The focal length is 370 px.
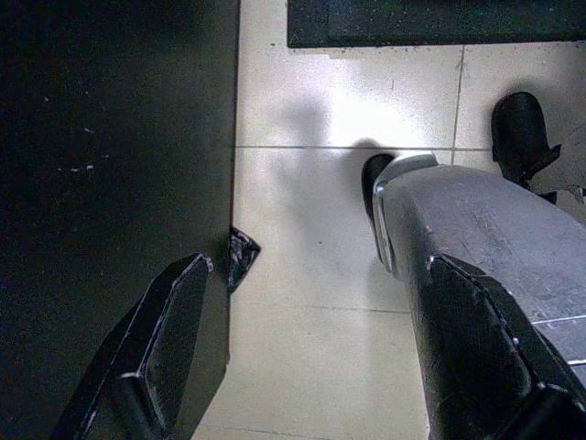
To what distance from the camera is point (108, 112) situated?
11.45 inches

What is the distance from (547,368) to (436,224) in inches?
3.74

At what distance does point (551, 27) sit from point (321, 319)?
57.2 centimetres

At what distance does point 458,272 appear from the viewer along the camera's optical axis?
0.09 metres

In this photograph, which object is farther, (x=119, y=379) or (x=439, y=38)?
(x=439, y=38)

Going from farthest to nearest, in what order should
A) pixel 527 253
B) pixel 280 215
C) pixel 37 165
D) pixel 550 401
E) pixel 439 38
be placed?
pixel 280 215
pixel 439 38
pixel 37 165
pixel 527 253
pixel 550 401

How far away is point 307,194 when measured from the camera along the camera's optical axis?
64.1cm

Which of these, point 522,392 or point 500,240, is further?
point 500,240

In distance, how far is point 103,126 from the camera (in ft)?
0.94

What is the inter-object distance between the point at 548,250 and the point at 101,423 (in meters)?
0.14

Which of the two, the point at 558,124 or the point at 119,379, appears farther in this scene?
the point at 558,124

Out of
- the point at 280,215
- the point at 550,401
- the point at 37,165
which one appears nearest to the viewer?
the point at 550,401

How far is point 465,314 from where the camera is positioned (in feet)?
0.29

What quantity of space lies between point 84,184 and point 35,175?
0.144 ft

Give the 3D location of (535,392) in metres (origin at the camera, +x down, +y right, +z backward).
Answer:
(0.030, 0.042, -0.065)

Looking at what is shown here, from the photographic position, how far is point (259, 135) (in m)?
0.62

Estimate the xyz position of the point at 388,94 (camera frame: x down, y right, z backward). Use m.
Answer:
(-0.196, 0.145, -0.587)

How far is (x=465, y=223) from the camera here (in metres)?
0.15

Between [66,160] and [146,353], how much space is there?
0.760 ft

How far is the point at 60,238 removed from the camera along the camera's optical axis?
0.25 m

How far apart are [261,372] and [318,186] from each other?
37.7 cm

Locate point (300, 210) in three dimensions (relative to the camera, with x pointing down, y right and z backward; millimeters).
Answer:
(-16, 8, -647)

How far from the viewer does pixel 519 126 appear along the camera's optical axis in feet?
1.76
